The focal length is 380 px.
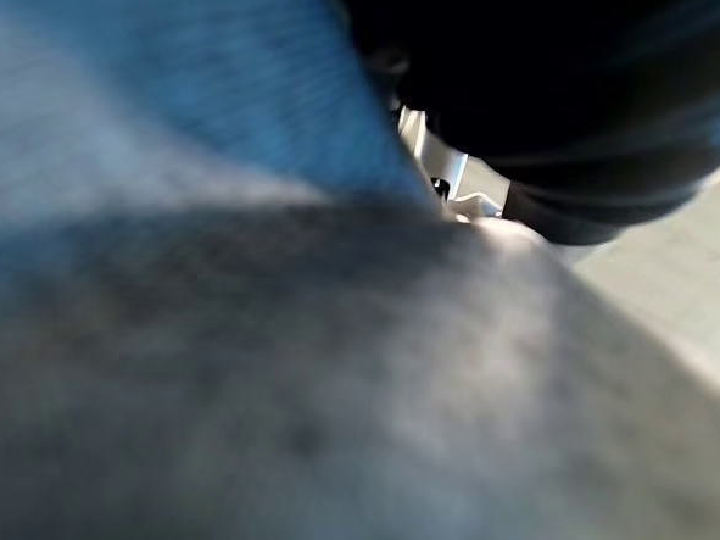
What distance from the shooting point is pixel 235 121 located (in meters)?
0.047

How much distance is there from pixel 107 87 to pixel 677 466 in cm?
12.5

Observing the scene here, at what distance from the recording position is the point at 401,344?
81 millimetres

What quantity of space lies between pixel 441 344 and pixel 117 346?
0.062 m

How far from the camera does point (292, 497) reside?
0.201ft

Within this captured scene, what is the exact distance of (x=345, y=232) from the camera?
5.9 cm

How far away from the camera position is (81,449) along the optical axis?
5.9 cm

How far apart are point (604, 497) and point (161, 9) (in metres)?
0.124

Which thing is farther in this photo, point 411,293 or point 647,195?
point 411,293

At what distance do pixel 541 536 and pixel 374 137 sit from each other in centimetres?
7.3

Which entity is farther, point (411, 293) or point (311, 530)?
point (411, 293)

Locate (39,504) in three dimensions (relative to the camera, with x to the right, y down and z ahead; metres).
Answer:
(-0.046, 0.034, 0.054)

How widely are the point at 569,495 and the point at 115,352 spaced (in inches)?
3.49

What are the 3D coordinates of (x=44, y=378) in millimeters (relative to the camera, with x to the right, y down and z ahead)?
(-54, 19, 65)

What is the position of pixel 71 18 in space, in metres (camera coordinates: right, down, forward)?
(-0.051, -0.044, 0.068)

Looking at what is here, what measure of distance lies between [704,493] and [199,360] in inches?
3.55

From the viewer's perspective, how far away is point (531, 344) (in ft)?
0.258

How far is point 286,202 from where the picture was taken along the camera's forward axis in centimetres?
7.3

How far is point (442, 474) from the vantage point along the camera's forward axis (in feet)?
0.223

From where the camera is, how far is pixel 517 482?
0.231 ft

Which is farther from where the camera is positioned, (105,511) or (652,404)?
(652,404)
